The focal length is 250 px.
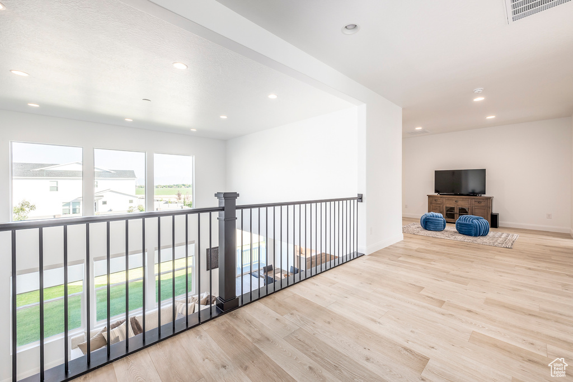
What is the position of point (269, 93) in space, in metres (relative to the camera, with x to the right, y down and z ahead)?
(-0.25, -1.43, 3.59)

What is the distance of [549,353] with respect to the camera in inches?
60.3

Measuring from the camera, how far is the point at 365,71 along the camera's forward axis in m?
3.02

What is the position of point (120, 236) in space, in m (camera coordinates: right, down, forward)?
(-3.76, 1.04, 5.55)

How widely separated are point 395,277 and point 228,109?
3.72 meters

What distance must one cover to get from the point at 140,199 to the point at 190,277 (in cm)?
271

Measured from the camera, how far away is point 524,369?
1407 mm

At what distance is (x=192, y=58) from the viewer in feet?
8.56

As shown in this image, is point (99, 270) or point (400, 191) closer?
point (400, 191)

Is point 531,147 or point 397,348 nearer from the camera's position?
point 397,348

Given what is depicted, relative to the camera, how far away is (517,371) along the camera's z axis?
1.39 meters

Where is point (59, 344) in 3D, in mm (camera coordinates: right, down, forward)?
(-4790, 3228, 5172)

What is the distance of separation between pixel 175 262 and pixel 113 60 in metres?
5.68

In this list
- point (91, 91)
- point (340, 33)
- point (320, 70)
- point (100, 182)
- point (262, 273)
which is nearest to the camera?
point (340, 33)

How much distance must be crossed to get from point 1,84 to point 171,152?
333cm

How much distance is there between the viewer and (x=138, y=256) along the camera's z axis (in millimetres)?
6348

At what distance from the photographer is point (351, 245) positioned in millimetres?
4090

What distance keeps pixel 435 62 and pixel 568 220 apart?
17.8 ft

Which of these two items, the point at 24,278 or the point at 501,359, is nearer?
the point at 501,359

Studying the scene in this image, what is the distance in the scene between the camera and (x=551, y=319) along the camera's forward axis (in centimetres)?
191

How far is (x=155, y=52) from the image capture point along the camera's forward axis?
248cm

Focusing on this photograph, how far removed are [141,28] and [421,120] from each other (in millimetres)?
5352

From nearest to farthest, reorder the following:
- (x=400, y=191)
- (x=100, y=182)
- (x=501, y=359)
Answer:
(x=501, y=359) → (x=400, y=191) → (x=100, y=182)
